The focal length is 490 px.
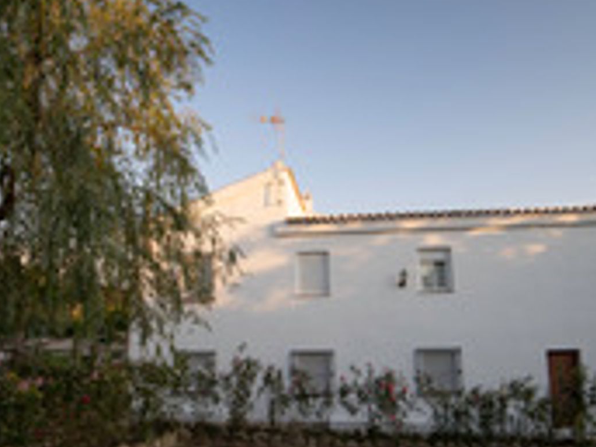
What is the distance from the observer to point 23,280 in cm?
598

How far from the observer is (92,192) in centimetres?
426

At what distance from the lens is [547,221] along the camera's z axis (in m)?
11.5

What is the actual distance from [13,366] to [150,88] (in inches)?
188

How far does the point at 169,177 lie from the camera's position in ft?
18.9

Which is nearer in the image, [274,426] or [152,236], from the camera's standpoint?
[152,236]

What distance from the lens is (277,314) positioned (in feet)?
39.0

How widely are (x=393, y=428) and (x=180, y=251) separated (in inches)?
253

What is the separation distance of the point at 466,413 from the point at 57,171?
844cm

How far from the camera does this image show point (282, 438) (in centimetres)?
935

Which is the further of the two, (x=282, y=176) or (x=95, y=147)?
(x=282, y=176)

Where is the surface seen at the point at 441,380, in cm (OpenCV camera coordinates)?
(327, 363, 1115)

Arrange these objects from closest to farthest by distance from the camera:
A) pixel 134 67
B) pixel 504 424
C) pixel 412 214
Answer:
1. pixel 134 67
2. pixel 504 424
3. pixel 412 214

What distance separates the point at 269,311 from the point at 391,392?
3.67 m

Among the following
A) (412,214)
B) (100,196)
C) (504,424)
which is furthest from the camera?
(412,214)

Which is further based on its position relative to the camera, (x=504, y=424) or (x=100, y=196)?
(x=504, y=424)

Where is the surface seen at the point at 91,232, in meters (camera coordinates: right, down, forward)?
(-1.75, 0.08, 4.11)

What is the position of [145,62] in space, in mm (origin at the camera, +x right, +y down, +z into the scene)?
(-1637, -1702, 5406)

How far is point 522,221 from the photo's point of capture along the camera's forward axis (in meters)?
11.5

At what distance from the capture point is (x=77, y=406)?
295 inches

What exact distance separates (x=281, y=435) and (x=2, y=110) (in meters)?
7.77

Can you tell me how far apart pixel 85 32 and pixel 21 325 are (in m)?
3.69

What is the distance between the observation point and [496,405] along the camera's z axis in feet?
31.1
